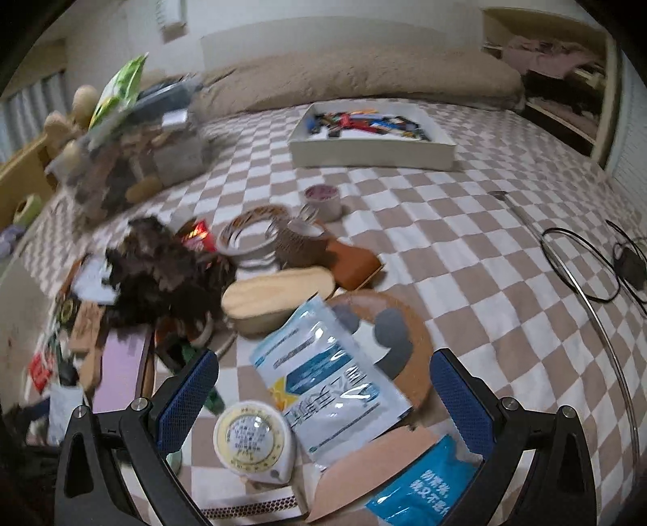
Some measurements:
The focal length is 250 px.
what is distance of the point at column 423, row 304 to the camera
approx. 176 mm
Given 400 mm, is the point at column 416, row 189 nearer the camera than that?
yes
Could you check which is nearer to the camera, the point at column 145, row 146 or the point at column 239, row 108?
the point at column 145, row 146
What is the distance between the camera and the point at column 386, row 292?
approx. 186 mm
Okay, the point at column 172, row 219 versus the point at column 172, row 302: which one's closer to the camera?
the point at column 172, row 302
